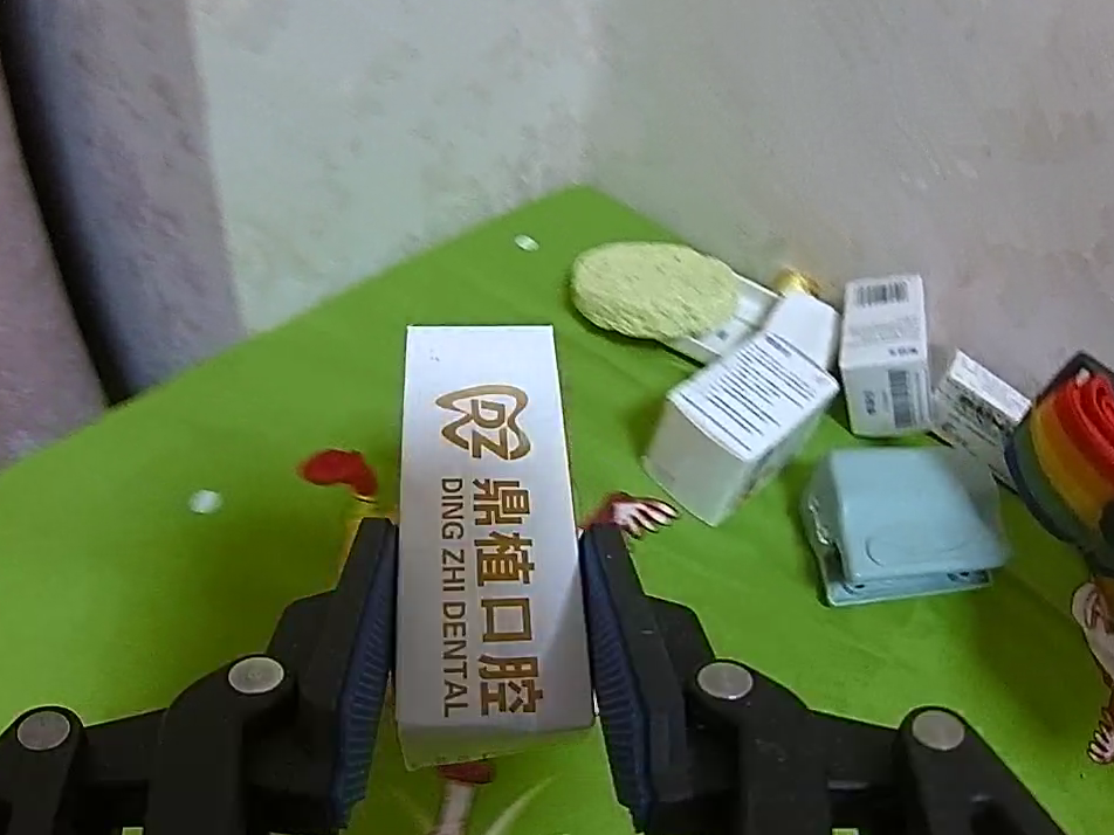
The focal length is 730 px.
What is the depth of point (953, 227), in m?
0.28
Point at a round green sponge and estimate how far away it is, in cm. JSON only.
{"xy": [630, 289], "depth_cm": 32.6}
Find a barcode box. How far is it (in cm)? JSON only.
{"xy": [884, 310], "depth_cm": 28.9}
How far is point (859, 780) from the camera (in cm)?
6.2
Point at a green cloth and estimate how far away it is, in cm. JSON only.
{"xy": [84, 584], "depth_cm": 21.9}
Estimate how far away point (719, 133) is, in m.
0.35
